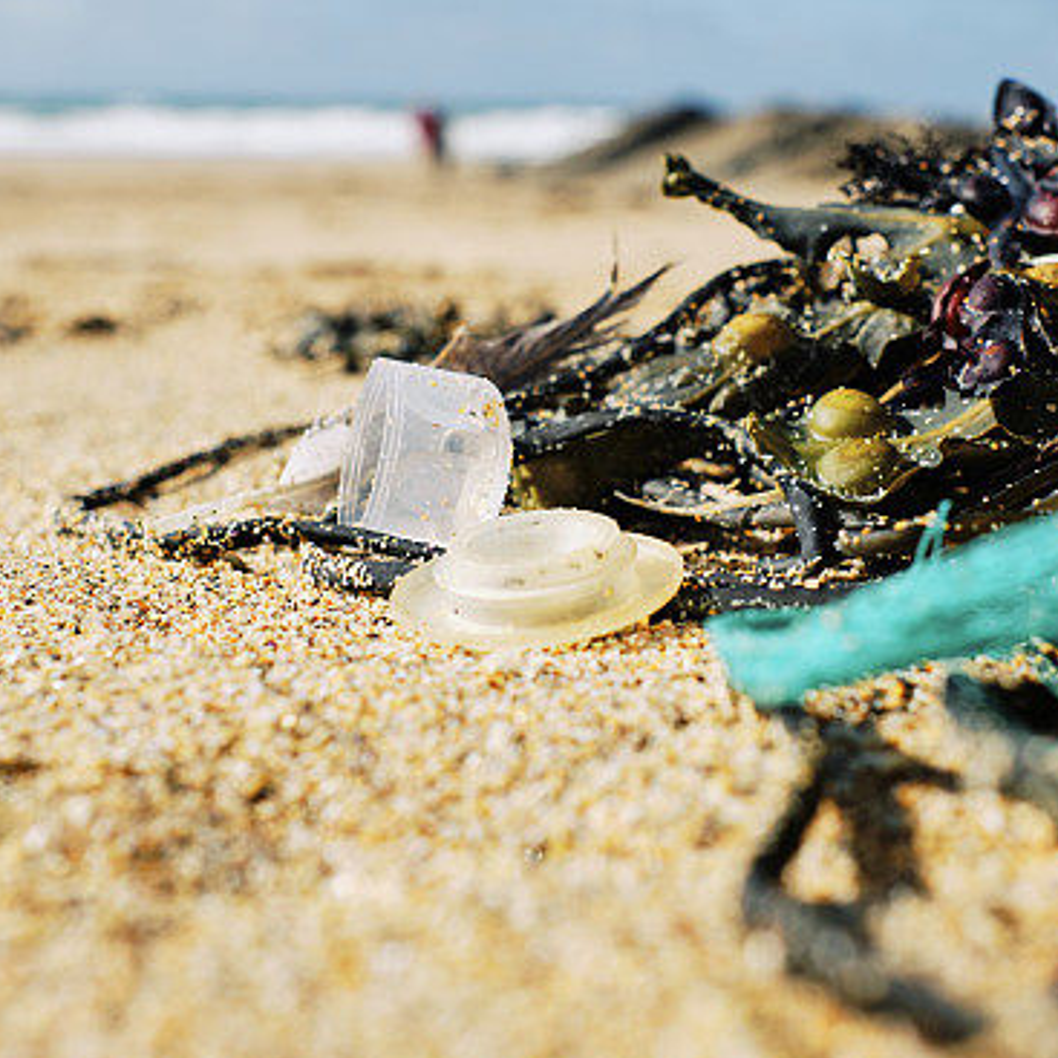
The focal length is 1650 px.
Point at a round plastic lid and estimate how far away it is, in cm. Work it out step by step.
Position in the image: (537, 580)
Edge pixels: (393, 601), (678, 563)
Apparent size = √((678 - 393)² + (601 - 563)²) = 288 px
Real size ≈ 4.0 cm
Depth = focal length · real size / apparent size = 1650 · 4.0 / 288 = 22.9 cm
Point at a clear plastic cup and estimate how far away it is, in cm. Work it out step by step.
Position in the image: (425, 454)
Edge pixels: (393, 534), (459, 373)
Apparent size = √((459 - 393)² + (534 - 373)²) = 174 px
Real size ≈ 2.9 cm
Depth = focal length · real size / apparent size = 1650 · 2.9 / 174 = 27.5 cm
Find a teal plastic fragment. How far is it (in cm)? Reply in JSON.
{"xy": [926, 612], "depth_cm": 18.5}
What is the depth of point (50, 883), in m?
0.170
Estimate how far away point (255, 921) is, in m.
0.166
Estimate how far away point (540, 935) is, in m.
0.163
